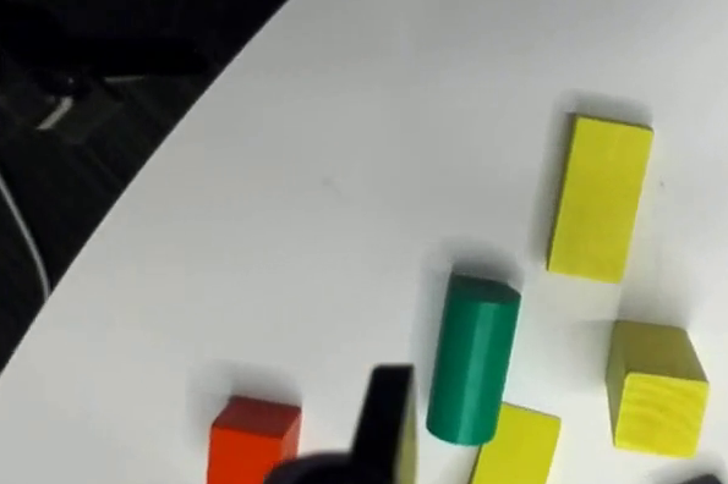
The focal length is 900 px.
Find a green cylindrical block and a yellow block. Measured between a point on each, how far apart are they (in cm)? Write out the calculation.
Green cylindrical block: at (481, 301), depth ≈ 32.5 cm
Yellow block: at (611, 144), depth ≈ 31.9 cm
Gap across the image ≈ 7.2 cm
Depth gap = 32.5 - 31.9 = 0.6 cm
Distance = √(gap across the image² + depth gap²) = √(7.2² + 0.6²) = 7.2 cm
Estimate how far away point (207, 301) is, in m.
0.365
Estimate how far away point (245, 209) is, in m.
0.354
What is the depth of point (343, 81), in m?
0.337
